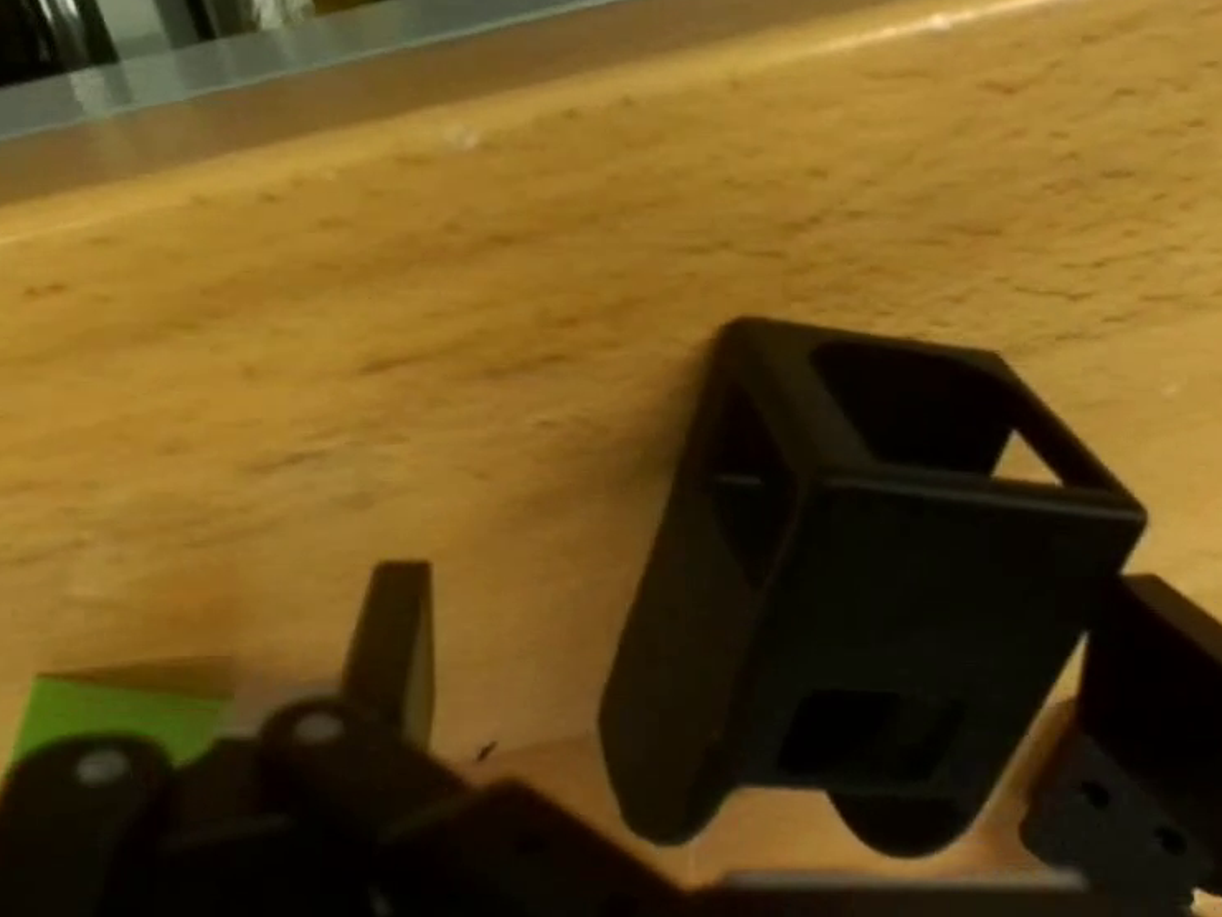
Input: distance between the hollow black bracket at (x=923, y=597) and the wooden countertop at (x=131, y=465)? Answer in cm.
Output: 11.1 centimetres.
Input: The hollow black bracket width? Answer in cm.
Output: 5.7 centimetres.
